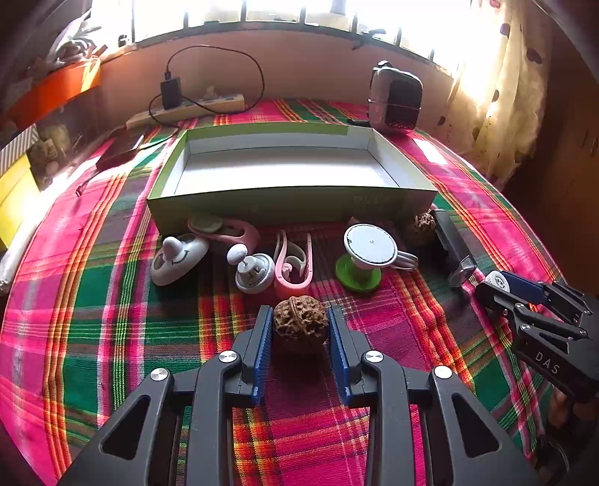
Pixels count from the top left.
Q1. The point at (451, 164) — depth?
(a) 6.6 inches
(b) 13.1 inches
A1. b

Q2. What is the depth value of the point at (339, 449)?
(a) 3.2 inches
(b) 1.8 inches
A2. a

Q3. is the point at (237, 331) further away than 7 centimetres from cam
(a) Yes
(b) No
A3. a

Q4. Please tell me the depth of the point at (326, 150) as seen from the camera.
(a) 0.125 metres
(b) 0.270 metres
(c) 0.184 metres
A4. b

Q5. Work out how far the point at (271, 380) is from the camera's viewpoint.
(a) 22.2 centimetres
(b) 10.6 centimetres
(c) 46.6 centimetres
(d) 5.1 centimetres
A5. b

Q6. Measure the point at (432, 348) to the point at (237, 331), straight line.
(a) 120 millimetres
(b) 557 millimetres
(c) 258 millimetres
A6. a

